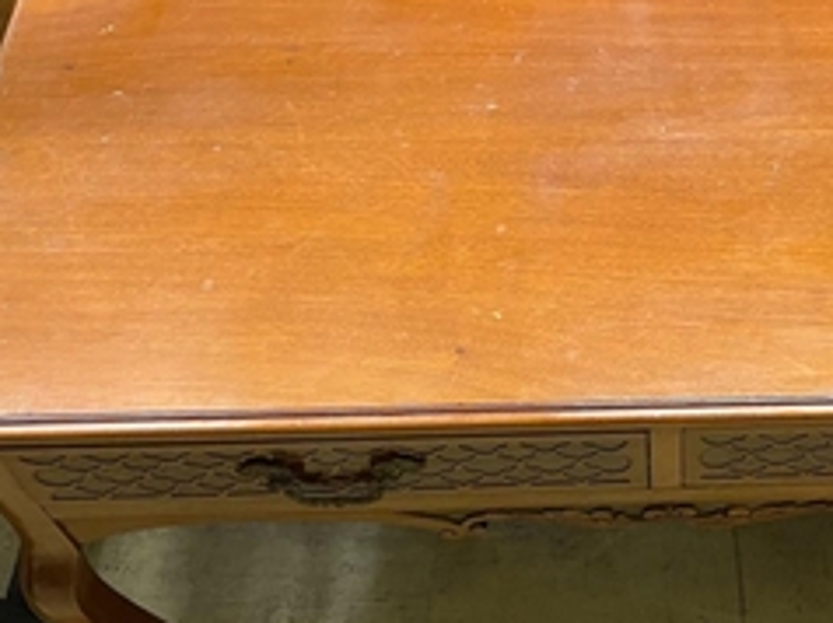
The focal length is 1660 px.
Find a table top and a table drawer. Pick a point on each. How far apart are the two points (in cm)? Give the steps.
Table top: pixel (656, 166), depth ≈ 124.5 cm
Table drawer: pixel (330, 467), depth ≈ 122.0 cm
Gap in the image plane ≈ 32.7 cm
Depth gap = 124.5 − 122.0 = 2.5 cm
Straight-line distance = √(gap in the image plane² + depth gap²) = √(32.7² + 2.5²) = 32.8 cm
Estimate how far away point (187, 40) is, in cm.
131.7
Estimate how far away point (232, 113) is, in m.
1.274
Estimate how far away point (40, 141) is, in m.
1.260
